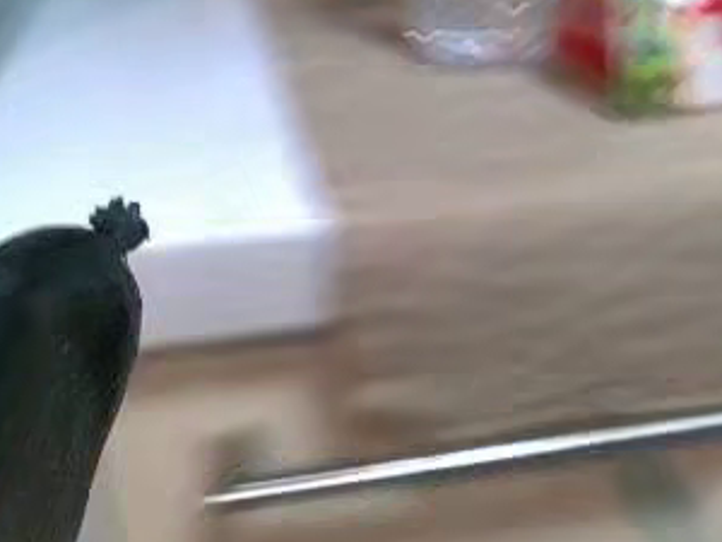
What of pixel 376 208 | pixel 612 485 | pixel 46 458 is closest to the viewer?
pixel 46 458

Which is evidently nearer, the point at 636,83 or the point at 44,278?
the point at 44,278

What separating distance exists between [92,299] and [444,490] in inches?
11.80

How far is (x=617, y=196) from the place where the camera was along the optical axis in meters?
0.304

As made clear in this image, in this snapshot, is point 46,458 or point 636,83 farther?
point 636,83

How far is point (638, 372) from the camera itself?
0.334 meters

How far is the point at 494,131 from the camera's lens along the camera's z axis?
34.5cm

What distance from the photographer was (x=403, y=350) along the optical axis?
12.53 inches

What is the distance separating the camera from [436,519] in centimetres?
38.0

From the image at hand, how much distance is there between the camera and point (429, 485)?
356 millimetres

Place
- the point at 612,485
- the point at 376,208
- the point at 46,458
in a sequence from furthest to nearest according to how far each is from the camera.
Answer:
the point at 612,485, the point at 376,208, the point at 46,458

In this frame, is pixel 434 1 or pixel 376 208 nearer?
pixel 376 208

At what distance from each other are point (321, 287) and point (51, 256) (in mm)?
217

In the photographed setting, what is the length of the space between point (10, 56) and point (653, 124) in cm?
28.9

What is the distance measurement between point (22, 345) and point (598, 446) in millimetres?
303

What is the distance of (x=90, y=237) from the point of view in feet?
0.314

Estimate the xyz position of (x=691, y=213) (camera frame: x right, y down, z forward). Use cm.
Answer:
(10.3, -1.8, 30.5)

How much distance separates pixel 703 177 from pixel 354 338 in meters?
0.122

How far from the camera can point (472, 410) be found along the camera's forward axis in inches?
13.16

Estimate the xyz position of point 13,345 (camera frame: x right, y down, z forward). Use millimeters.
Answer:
(-25, 5, 73)

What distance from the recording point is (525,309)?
0.315 metres

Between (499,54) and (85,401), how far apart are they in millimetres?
341

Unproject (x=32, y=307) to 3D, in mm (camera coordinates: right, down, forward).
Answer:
(-26, 3, 77)
